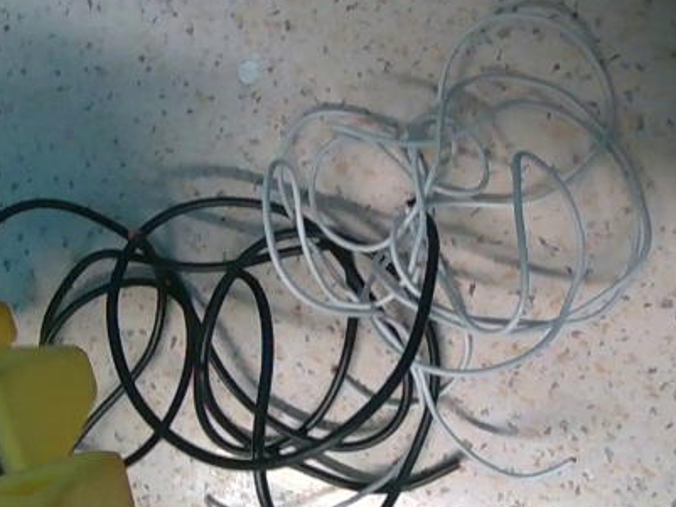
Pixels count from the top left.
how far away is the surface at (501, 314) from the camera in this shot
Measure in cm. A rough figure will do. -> 20
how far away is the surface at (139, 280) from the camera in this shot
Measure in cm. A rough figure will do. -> 23
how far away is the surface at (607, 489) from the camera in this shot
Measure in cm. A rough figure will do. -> 19
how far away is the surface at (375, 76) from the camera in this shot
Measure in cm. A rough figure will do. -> 20
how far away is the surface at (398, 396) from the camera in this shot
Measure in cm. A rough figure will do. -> 21
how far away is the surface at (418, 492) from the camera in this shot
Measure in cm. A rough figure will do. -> 21
